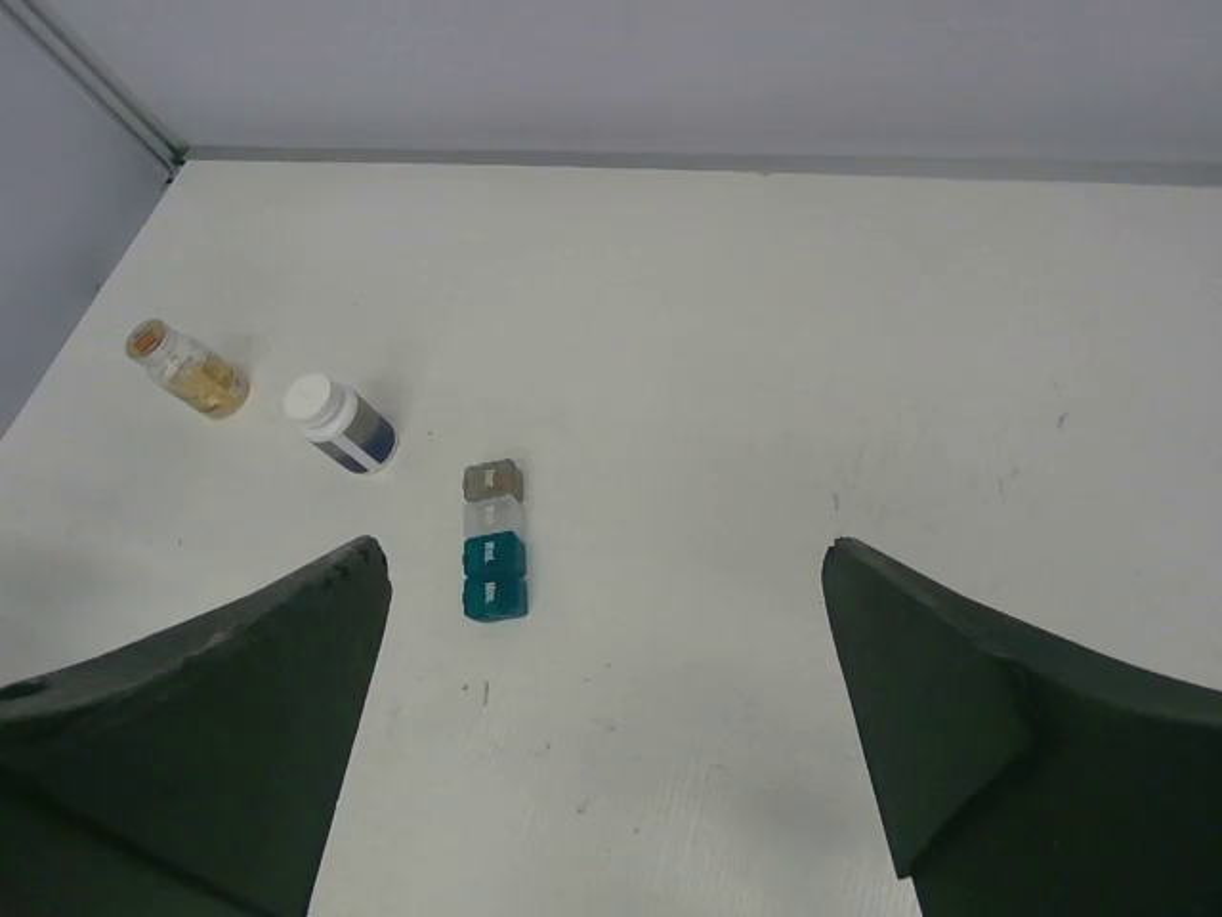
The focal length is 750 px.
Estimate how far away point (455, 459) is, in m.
0.584
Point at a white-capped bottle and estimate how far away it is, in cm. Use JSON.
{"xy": [344, 425], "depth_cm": 54.8}
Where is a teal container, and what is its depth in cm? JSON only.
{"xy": [493, 568], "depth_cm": 50.7}
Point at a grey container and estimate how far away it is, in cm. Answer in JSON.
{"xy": [493, 482], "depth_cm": 53.7}
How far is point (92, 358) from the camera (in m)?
0.765
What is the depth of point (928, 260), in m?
0.551
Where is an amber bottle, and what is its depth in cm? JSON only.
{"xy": [188, 369], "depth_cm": 62.8}
